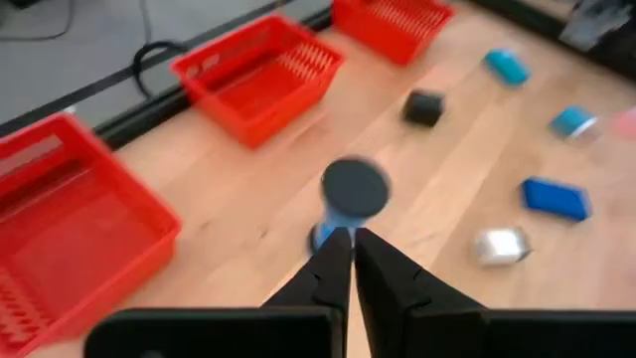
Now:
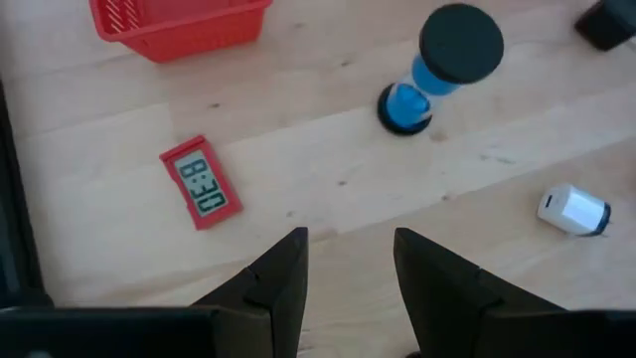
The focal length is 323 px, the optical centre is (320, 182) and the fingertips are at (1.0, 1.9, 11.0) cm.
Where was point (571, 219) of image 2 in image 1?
[502, 254]
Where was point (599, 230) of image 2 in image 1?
[525, 249]
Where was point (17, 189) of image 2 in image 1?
out of view
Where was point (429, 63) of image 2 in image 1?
[335, 204]
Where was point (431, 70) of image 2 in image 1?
[338, 209]
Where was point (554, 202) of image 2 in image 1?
[483, 246]
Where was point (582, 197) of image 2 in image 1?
[497, 231]
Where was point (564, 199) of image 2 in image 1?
[487, 240]
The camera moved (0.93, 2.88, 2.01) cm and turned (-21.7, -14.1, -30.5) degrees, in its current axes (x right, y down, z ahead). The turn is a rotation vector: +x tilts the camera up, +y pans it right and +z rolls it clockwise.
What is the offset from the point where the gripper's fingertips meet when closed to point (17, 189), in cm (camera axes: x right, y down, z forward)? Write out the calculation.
Match in image 1: out of view, so can't triangulate
Depth by eye ≈ 22.3 cm
Right of the camera ≈ -21.2 cm
Down from the camera ≈ 0.5 cm
Offset = (right, down, depth) - fingertips = (-21.2, 0.5, 22.3) - (1.0, 1.9, 11.0) = (-22.2, -1.4, 11.3) cm
Between the fingers? no
